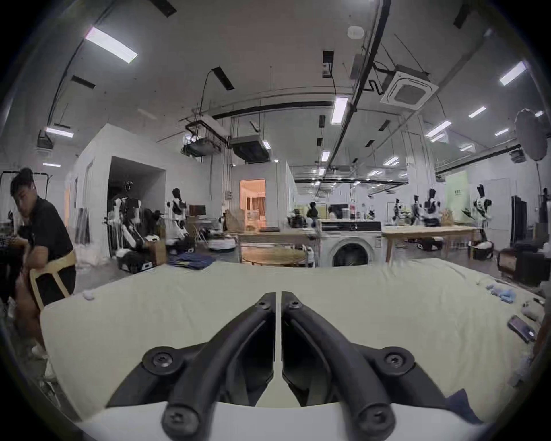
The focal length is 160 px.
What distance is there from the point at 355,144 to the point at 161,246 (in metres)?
10.30

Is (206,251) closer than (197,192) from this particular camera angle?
Yes

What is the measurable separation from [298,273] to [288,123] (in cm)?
742.7

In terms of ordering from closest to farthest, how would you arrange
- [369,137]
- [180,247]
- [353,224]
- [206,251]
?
1. [353,224]
2. [180,247]
3. [206,251]
4. [369,137]

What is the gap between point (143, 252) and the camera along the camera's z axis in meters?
2.12

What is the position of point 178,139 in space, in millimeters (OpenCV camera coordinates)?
(-3756, -3138, 5114)

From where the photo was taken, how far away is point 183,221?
350.4 cm

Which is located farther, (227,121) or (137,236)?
(227,121)

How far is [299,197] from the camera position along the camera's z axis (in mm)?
8866

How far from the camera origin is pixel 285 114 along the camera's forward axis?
5.92 meters

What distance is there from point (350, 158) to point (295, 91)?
646.7 centimetres

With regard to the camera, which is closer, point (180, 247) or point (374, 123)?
point (180, 247)

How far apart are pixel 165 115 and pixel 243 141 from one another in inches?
157.62

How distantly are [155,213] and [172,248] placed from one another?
1204mm

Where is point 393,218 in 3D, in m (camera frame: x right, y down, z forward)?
(4.760, -0.096, 5.494)

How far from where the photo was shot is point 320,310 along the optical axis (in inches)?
19.29

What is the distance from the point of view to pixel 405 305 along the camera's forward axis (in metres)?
0.41

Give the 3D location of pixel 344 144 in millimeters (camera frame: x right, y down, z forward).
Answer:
(4025, -4496, 8416)

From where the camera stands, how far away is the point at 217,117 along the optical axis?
12.557ft

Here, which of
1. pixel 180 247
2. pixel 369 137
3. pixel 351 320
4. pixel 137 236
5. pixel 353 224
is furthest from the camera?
pixel 369 137

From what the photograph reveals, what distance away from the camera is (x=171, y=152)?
14.056 feet

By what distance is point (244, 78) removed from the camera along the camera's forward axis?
3.50 meters

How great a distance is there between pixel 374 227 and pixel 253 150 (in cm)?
510.4
